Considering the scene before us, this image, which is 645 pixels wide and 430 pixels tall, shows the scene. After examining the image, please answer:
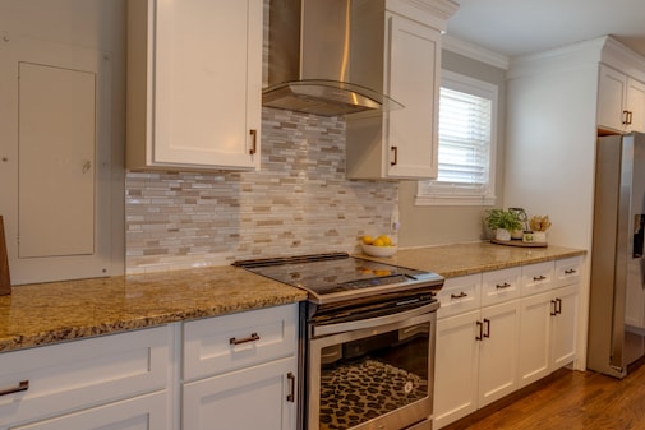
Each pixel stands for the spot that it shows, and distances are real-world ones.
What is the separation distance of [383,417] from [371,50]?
187 centimetres

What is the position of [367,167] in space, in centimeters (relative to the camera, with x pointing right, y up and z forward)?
(25, 27, 237)

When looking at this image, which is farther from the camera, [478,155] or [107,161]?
[478,155]

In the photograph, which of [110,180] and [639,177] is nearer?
[110,180]

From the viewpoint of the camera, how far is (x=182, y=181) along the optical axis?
1867 mm

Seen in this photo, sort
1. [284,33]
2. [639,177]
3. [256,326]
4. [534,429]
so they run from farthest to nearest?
[639,177] > [534,429] > [284,33] > [256,326]

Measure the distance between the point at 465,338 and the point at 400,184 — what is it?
105cm

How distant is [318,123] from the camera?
7.72 ft

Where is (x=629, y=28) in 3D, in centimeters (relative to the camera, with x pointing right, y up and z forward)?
(209, 128, 294)

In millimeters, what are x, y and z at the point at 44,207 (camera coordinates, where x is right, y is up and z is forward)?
(-1074, 30, 1535)

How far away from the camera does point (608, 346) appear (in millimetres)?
3191

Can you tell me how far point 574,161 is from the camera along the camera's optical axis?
3.31 metres

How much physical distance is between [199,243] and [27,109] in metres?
0.87

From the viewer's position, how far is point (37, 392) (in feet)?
3.54

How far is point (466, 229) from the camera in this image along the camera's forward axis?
343 centimetres

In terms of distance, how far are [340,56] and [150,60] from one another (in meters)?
1.03

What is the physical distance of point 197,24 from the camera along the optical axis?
1.57 metres

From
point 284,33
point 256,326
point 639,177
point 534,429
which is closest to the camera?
point 256,326

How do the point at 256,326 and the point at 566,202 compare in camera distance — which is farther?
the point at 566,202

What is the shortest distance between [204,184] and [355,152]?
0.93 metres

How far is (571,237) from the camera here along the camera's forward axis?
3348 millimetres

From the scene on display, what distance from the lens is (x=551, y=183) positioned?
345 centimetres

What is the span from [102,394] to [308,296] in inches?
28.9
